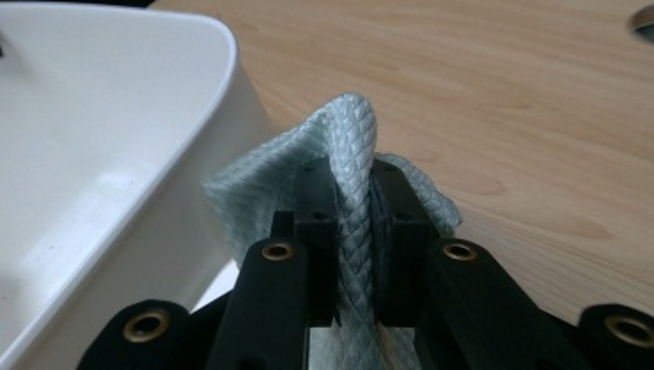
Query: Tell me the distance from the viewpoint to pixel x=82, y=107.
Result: I'd say 10.2 in.
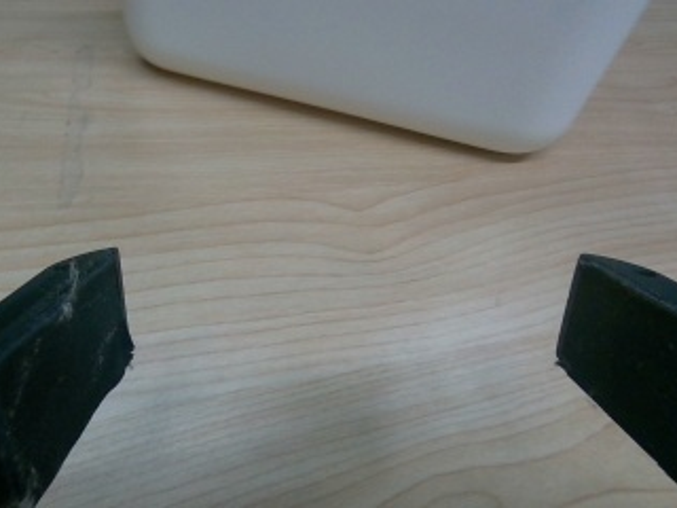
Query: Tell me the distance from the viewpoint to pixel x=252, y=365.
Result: I'd say 5.6 in.
